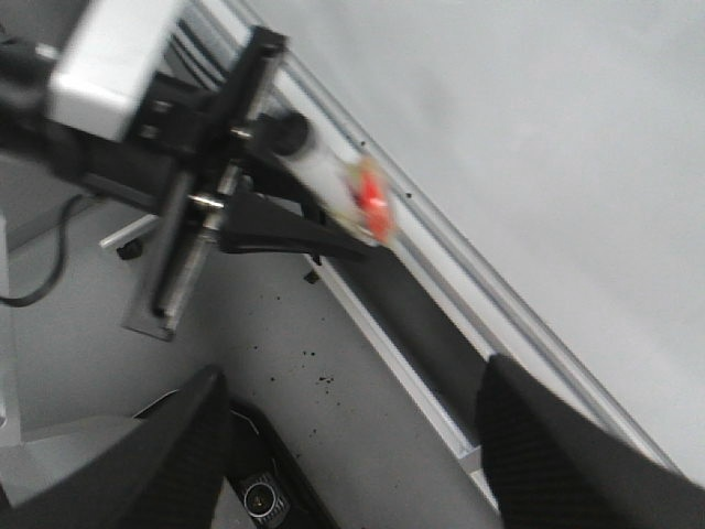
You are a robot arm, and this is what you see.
Query: Find the distance between the point at (75,400) and the camera.
A) 1167 mm
B) 2196 mm
C) 621 mm
D) 4129 mm
Result: A
Query: Please compute the straight-line distance between the point at (657,193) and the point at (511,147).
A) 63 mm
B) 217 mm
C) 117 mm
D) 404 mm
Result: A
Query: Checking: how far is the point at (90,71) from the point at (459,239)?
A) 204 mm
B) 25 mm
C) 51 mm
D) 102 mm
Result: A
Query: Which is farther from the spot the photo was taken from, the point at (156,393) or the point at (657,193)?
A) the point at (657,193)
B) the point at (156,393)
Result: B
